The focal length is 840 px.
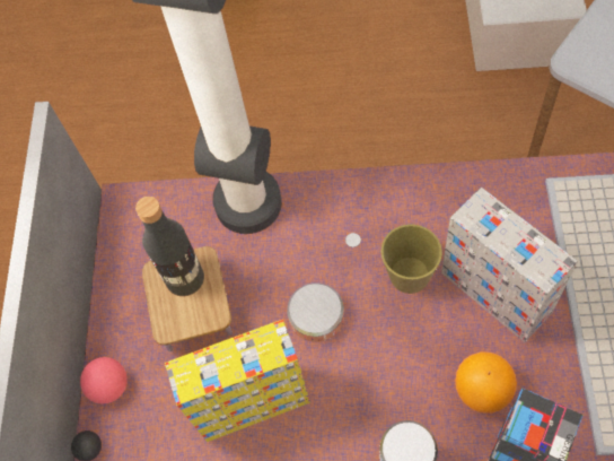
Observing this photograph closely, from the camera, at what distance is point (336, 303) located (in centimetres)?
126.6

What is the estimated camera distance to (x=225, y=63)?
3.362ft

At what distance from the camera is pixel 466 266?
3.988 ft

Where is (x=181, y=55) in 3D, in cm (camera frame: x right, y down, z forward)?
(-15.1, -20.9, 100.1)

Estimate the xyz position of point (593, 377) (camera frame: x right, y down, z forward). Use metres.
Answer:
(0.406, 0.209, 1.207)

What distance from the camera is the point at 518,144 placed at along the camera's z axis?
94.21 inches

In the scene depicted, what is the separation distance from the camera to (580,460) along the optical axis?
3.852ft

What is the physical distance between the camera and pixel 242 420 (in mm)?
1195

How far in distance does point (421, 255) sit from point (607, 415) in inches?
13.66

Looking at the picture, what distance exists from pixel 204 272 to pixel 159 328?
4.18 inches

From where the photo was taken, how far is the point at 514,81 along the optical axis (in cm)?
248.8

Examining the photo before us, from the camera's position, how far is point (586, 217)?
131.5 cm

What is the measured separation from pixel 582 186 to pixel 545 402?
46.3 cm

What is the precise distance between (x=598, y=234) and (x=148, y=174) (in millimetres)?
1472

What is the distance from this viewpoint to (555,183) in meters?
1.346

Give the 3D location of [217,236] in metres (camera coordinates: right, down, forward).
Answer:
(-0.146, 0.010, 1.370)
